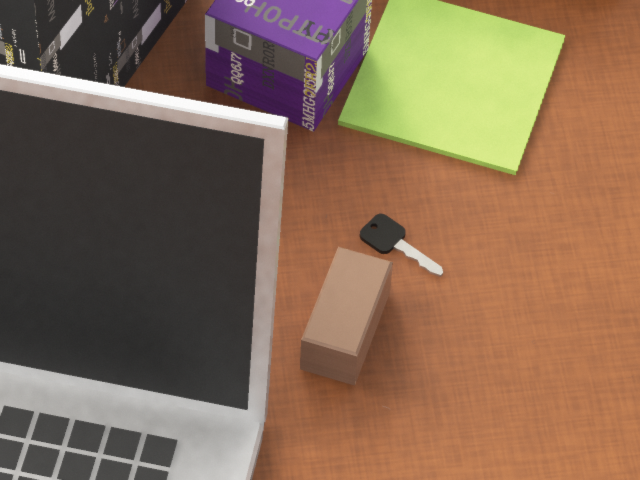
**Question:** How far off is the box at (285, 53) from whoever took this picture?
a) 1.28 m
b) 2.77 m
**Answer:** a) 1.28 m

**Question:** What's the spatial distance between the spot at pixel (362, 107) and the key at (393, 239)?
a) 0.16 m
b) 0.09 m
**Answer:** b) 0.09 m

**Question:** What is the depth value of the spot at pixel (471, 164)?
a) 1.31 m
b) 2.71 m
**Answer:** a) 1.31 m

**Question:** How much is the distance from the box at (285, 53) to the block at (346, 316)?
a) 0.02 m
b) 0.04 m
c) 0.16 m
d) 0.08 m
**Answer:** c) 0.16 m

